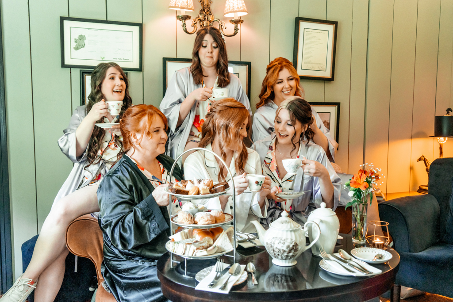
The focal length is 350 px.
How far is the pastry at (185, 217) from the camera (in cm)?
130.4
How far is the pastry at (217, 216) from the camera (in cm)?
135.4
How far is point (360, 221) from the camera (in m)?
1.66
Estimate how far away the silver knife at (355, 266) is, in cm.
133.4
